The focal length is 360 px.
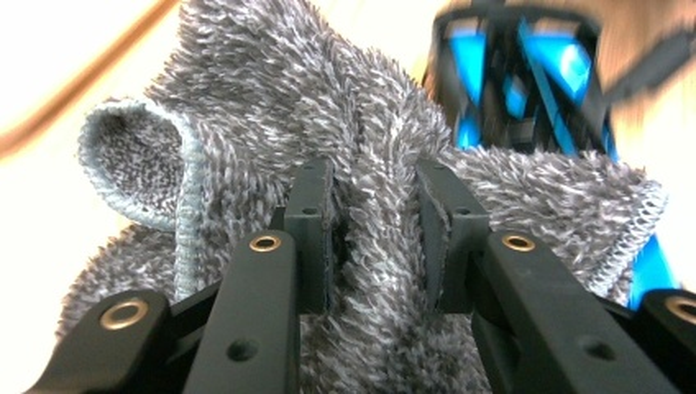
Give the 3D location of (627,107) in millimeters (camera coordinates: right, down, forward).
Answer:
(135, -43, 171)

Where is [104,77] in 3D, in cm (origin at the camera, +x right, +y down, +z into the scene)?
(-10.7, -5.2, 15.4)

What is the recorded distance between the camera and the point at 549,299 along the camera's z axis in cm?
5.6

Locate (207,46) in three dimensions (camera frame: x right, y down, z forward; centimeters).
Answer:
(-4.5, -4.8, 11.3)

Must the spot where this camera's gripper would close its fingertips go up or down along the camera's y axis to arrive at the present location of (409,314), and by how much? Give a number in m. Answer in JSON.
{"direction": "down", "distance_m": 0.026}

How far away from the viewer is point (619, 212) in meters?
0.10

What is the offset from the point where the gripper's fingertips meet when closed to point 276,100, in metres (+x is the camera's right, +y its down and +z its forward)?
(-0.033, -0.032, 0.001)

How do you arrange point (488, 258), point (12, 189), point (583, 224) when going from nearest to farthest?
1. point (488, 258)
2. point (583, 224)
3. point (12, 189)

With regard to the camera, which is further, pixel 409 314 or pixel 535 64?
pixel 535 64

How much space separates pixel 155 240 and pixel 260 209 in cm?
3.6

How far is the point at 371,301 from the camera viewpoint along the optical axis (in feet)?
0.28

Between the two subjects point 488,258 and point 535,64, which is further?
point 535,64

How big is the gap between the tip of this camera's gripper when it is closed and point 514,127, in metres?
0.06

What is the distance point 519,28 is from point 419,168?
0.09 m

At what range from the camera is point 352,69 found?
109 millimetres

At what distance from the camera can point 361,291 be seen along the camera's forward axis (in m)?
0.09

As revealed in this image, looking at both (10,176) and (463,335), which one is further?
(10,176)

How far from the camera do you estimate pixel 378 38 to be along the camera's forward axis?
0.576ft

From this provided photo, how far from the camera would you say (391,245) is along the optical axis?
0.09 m

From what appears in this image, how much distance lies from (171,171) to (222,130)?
2.0 centimetres

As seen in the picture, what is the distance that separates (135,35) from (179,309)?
0.15 metres

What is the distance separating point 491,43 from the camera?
0.451 feet

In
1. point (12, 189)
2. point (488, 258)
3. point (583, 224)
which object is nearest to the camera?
point (488, 258)

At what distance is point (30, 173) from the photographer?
0.14m

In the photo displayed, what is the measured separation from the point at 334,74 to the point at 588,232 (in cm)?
8.5

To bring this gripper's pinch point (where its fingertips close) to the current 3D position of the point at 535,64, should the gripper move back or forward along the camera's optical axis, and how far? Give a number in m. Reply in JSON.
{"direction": "forward", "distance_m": 0.021}
